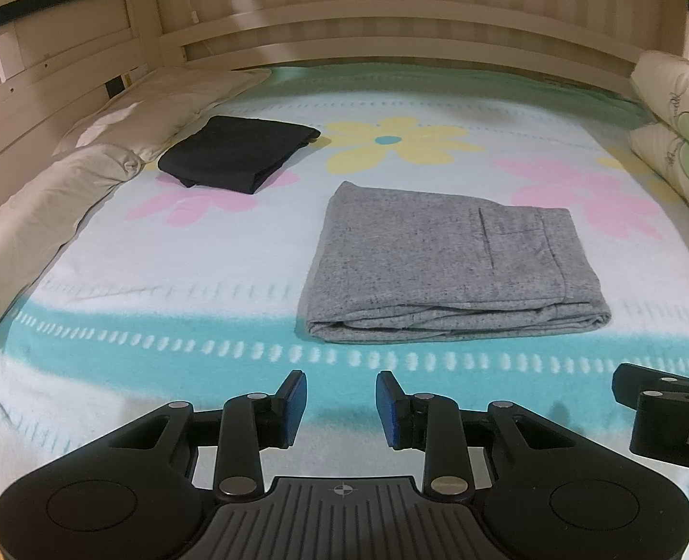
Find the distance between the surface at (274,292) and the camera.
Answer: 36.2 cm.
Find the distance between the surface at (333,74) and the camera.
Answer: 97.9 cm.
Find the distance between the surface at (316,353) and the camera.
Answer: 30.5 cm.
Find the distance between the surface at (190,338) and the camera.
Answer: 32.8 cm.
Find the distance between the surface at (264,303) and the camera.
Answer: 35.3 cm.
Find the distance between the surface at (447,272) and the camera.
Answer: 30.0 cm.
